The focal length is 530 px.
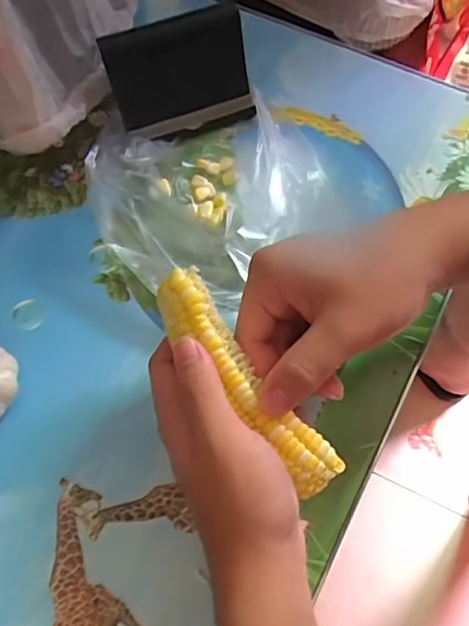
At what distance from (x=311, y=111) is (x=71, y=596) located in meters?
0.373

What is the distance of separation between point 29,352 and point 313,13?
66.0 centimetres

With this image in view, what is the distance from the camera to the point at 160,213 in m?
0.364

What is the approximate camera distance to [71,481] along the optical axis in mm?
322

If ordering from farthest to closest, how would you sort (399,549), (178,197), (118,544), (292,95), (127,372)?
(399,549)
(292,95)
(178,197)
(127,372)
(118,544)

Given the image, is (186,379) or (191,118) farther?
(191,118)

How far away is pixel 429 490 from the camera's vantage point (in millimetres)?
777

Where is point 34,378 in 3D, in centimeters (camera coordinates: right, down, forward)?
(-13.0, 4.2, 34.5)

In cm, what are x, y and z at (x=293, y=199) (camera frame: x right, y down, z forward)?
(4.0, -7.6, 35.5)

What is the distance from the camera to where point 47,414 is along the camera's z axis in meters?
0.337

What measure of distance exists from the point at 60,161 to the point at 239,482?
289 mm

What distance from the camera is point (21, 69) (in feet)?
1.031

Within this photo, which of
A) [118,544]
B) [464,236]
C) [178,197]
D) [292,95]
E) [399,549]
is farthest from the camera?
[399,549]

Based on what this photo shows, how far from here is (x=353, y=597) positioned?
0.735 m

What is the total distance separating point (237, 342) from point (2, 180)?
0.818 feet

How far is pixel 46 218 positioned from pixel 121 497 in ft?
0.671

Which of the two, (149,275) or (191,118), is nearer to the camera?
(149,275)

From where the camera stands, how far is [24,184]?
40.1 cm

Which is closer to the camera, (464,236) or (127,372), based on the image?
(464,236)

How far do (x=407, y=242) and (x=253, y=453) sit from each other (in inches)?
4.82

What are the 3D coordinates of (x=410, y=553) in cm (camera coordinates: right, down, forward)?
(25.2, 34.4, 75.6)

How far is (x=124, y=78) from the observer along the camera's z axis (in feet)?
1.223

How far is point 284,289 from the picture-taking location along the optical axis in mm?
263
